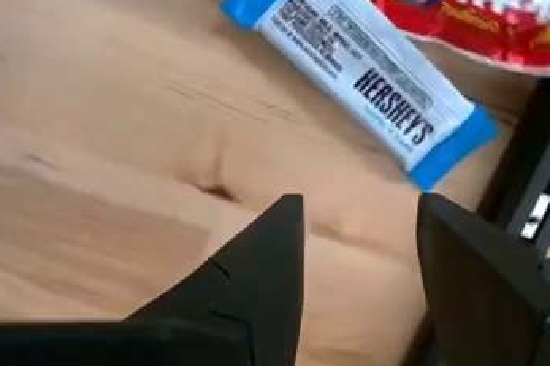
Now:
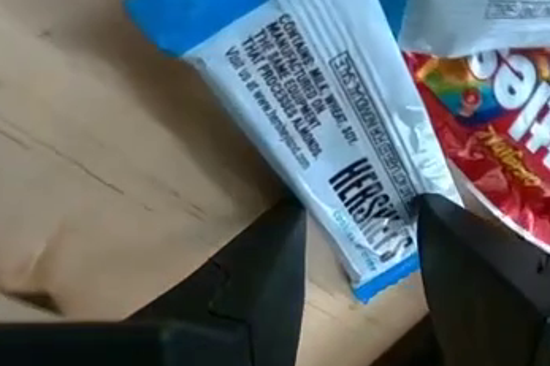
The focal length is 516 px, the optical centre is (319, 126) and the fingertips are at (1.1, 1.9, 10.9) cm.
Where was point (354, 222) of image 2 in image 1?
[381, 113]
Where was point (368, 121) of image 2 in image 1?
[364, 44]
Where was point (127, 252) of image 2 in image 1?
[257, 151]
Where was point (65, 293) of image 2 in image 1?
[234, 186]
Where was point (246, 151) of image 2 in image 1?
[301, 70]
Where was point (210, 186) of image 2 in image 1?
[289, 97]
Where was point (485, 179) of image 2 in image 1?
[462, 39]
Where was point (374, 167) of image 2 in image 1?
[381, 73]
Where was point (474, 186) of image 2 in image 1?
[456, 46]
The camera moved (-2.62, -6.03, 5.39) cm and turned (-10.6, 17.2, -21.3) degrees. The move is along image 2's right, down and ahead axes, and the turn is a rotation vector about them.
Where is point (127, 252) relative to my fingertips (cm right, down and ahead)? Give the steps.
In image 1: (257, 151)
Lens distortion: small
Without the rotation = (257, 151) rotated by (10.6, -17.2, 21.3) degrees = (103, -3)
Parallax in y = -3 - 252 = -255 px
Pixels from centre = -3 - 126 = -129 px
Depth = (focal length * move down - pixels from centre * move ahead) / parallax = (516 * (-6.03) - (-129) * 5.39) / (-255) = (-3111.48 - (-695.31)) / (-255) = -2416.17 / (-255) = 9.5 cm
Right of the camera = (x - centre x) * depth / focal length = (127 - 319) * 9.5 / 516 = -3.5 cm
Down from the camera = (y - centre y) * depth / focal length = (252 - 126) * 9.5 / 516 = 2.3 cm
Offset = (right, down, depth) - fingertips = (-3.5, 2.3, 9.5) - (1.1, 1.9, 10.9) = (-4.6, 0.4, -1.4) cm
Would closing now pinch that exact spot? maybe
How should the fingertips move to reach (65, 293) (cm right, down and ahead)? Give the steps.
In image 1: (234, 186)
Lens distortion: small
Without the rotation = (234, 186) rotated by (10.6, -17.2, 21.3) degrees = (64, 23)
Parallax in y = 23 - 293 = -270 px
Pixels from centre = 23 - 126 = -103 px
Depth = (focal length * move down - pixels from centre * move ahead) / parallax = (516 * (-6.03) - (-103) * 5.39) / (-270) = (-3111.48 - (-555.17)) / (-270) = -2556.31 / (-270) = 9.5 cm
Right of the camera = (x - centre x) * depth / focal length = (65 - 319) * 9.5 / 516 = -4.7 cm
Down from the camera = (y - centre y) * depth / focal length = (293 - 126) * 9.5 / 516 = 3.1 cm
Offset = (right, down, depth) - fingertips = (-4.7, 3.1, 9.5) - (1.1, 1.9, 10.9) = (-5.8, 1.2, -1.4) cm
Would closing now pinch that exact spot? no
